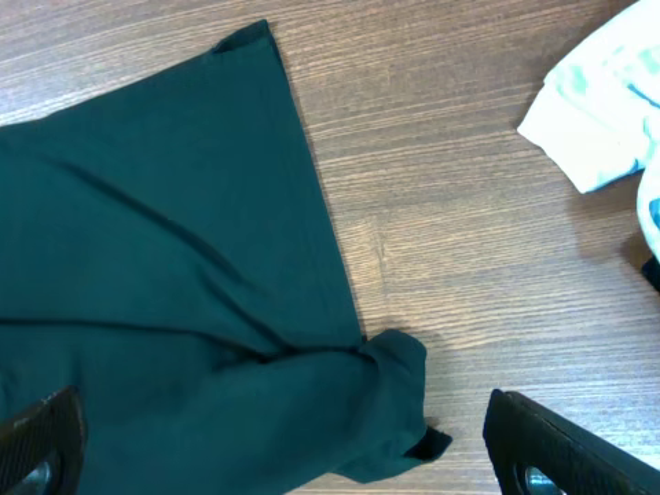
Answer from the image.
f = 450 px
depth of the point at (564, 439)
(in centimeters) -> The point at (564, 439) has a depth from the camera of 7.3 cm.
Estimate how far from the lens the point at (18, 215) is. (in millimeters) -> The depth of the point at (18, 215) is 344 mm.
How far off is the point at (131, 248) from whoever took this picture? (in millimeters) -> Relative to the camera, the point at (131, 248) sits at a depth of 335 mm.
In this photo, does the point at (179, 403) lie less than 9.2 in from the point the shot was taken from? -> no
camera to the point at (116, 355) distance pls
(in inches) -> From where the picture was taken, the point at (116, 355) is about 13.3 in away.
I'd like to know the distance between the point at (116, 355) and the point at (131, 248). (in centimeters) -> The Euclidean distance from the point at (116, 355) to the point at (131, 248) measures 8.6 cm.
